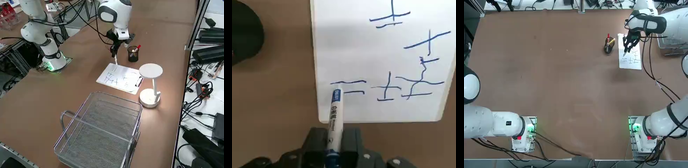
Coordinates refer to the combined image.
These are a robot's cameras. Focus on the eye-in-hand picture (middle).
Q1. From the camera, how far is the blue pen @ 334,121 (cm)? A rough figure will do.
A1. 15

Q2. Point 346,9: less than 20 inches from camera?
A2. Yes

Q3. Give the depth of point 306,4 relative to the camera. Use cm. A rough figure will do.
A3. 23

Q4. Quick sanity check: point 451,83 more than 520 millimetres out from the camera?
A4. No

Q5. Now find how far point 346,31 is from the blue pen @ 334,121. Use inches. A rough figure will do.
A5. 6

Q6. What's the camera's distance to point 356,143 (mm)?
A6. 119

